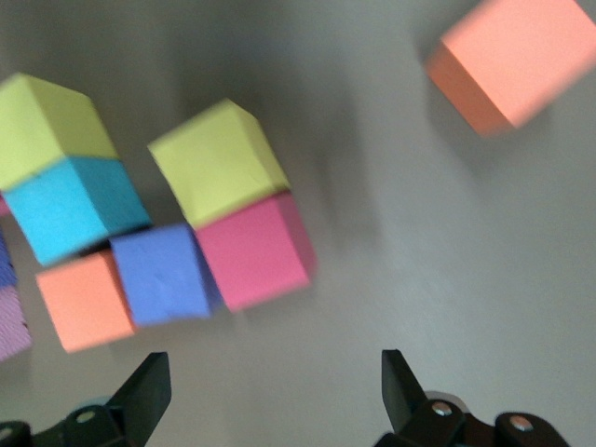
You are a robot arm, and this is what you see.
How far does the hand have to reach forward to get level with the light blue block at (81, 202)?
9.2 cm
What is the distance between the camera and the small yellow matte foam cube at (50, 123)?
24.1 cm
Is the pink block at (257, 249) or the purple block at (15, 339) nearer my end effector?
the pink block
Report the horizontal and vertical correction that brings the gripper in line with the light blue block at (81, 202).
13.9 cm to the left; 6.5 cm up
Please report the left/right offset of the small yellow matte foam cube at (50, 123) from the gripper.
15.7 cm to the left
Need the vertical delta between the gripper's pointing axis and the small yellow matte foam cube at (50, 123) in gripper coordinates.
11.9 cm up
